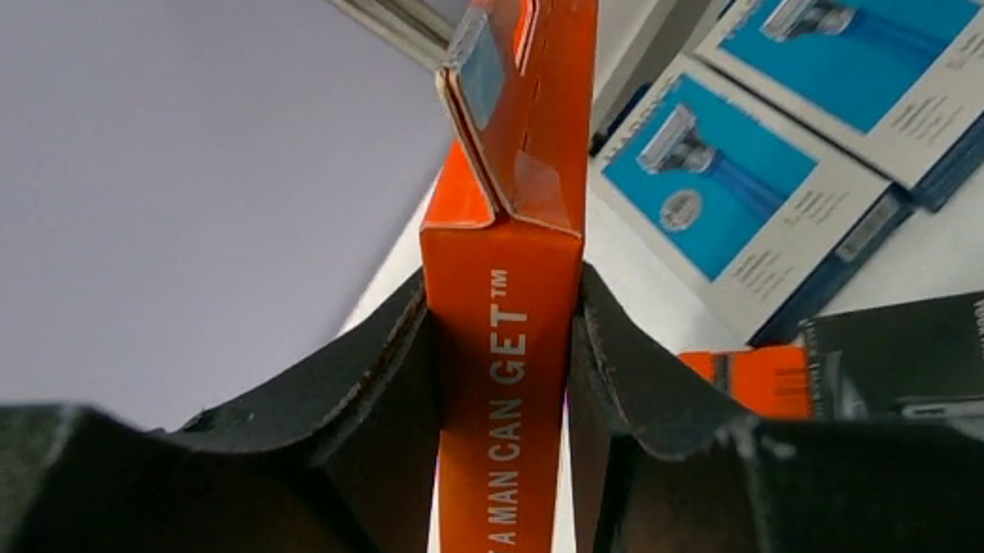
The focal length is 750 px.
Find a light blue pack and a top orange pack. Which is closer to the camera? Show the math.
Light blue pack: pixel (903, 57), depth ~ 40.0 cm
Top orange pack: pixel (505, 219), depth ~ 11.1 cm
Depths: 11.1 < 40.0
Closer: top orange pack
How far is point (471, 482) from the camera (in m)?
0.133
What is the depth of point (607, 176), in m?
0.512
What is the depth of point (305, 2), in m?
0.605
